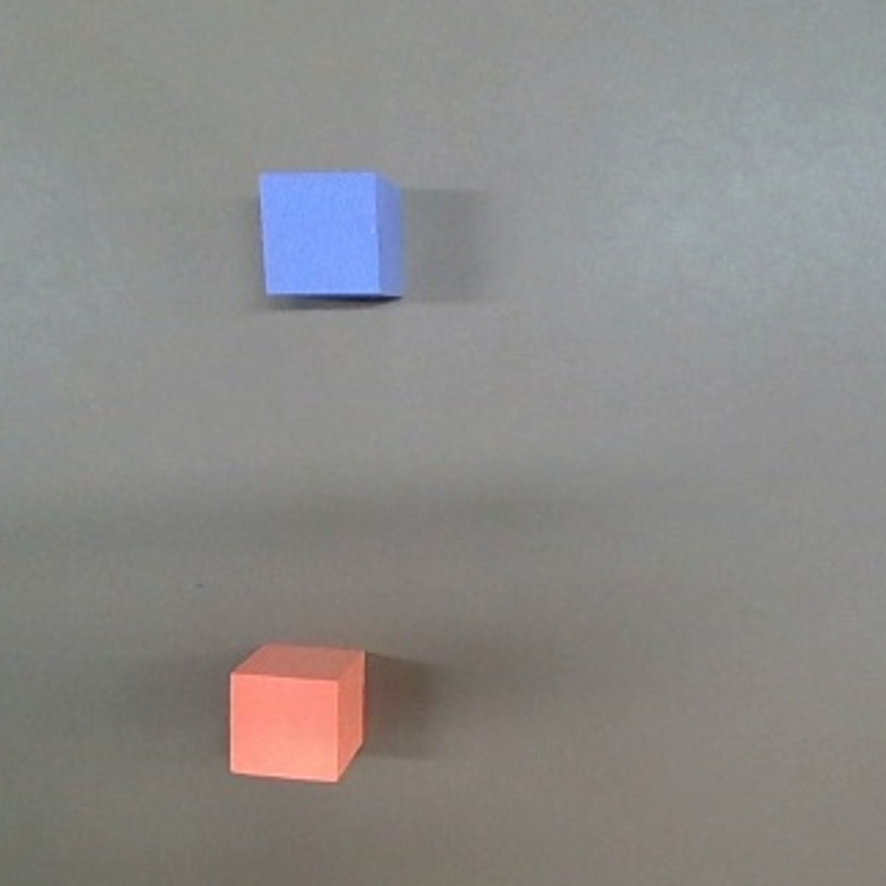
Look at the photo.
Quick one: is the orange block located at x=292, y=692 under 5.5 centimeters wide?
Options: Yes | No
No
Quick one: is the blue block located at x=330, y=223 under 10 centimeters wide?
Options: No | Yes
Yes
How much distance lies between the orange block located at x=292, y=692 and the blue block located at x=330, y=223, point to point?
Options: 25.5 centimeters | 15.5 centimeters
25.5 centimeters
